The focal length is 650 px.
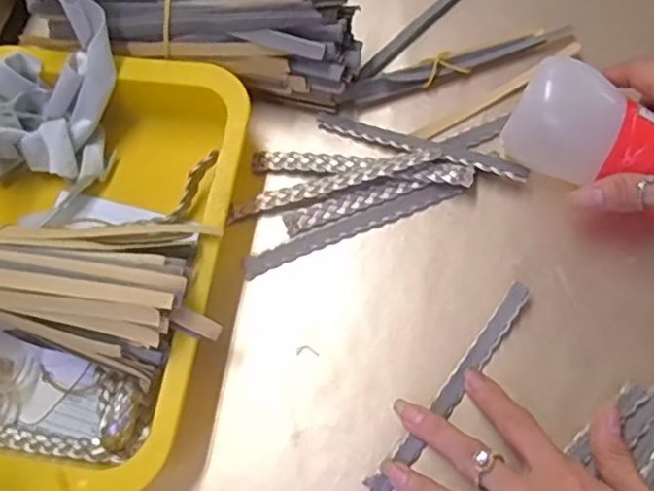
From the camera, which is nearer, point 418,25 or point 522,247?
point 522,247

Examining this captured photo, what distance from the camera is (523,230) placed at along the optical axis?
1.288ft

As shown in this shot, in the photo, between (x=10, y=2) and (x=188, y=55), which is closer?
(x=188, y=55)

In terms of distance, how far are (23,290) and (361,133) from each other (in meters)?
0.216

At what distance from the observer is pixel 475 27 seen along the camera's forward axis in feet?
1.465

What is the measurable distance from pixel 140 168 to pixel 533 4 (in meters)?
0.295

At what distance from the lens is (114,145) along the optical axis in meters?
0.434

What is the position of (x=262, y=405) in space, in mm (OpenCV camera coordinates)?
(-35, 89, 366)

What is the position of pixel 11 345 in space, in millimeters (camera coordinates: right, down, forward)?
(-182, 58, 385)

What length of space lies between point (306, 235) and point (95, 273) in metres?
0.125

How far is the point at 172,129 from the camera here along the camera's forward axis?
0.431 meters

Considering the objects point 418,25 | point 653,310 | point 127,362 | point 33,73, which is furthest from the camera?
point 418,25

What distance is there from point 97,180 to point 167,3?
11.9 cm

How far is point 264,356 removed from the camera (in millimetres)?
377

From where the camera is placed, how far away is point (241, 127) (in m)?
0.384

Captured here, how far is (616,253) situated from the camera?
38.0 cm

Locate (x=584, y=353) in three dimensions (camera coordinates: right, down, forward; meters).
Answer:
(0.146, 0.061, 0.367)

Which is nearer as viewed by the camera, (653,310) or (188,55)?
(653,310)

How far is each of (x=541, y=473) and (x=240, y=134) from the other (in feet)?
0.790

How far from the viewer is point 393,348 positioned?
14.72 inches

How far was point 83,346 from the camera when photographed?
0.337 metres

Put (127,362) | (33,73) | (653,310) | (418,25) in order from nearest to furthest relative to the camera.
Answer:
1. (127,362)
2. (653,310)
3. (33,73)
4. (418,25)

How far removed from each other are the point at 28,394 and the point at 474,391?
24.8 cm
